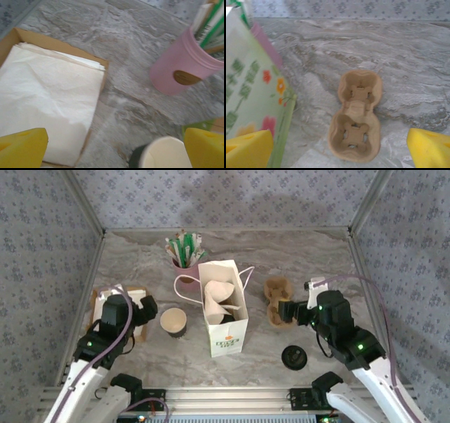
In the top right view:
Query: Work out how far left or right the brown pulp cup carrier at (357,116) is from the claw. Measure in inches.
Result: 1.6 inches to the right
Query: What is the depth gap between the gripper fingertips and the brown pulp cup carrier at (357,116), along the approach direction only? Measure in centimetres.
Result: ~17.4 centimetres
